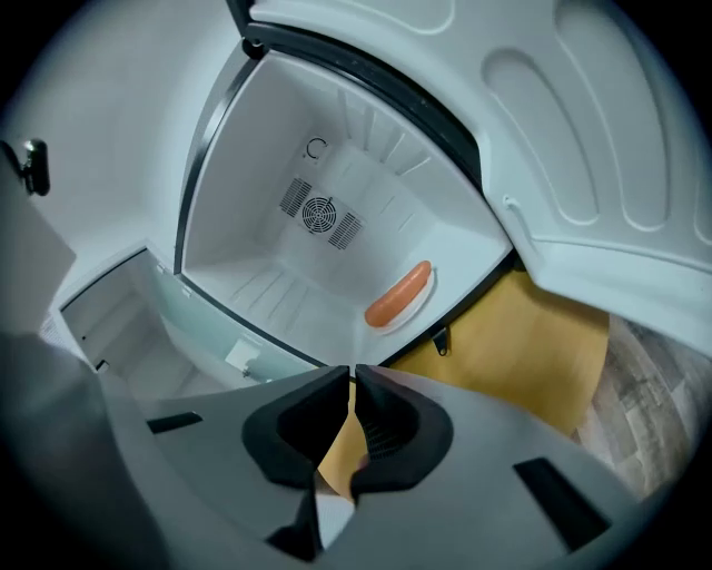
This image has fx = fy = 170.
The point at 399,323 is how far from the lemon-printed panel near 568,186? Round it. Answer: not in view
